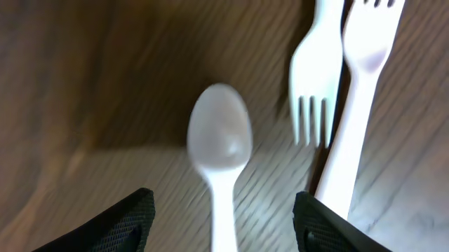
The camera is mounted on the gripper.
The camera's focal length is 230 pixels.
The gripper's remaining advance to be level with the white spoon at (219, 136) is 4 cm.
